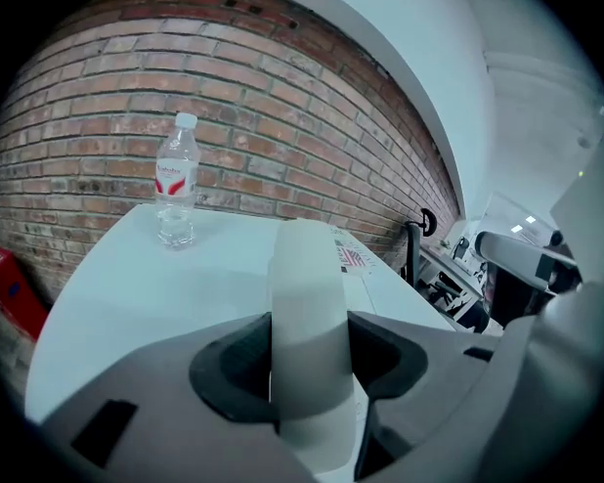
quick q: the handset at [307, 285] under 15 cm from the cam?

yep

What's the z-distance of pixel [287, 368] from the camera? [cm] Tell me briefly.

Approximately 6.9 cm.

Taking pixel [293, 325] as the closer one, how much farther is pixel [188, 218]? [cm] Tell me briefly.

It's 14.9 cm farther away.

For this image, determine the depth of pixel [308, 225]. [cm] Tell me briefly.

Its depth is about 10.8 cm.

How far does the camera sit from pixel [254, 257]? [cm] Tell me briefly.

Maybe 30.1 cm.

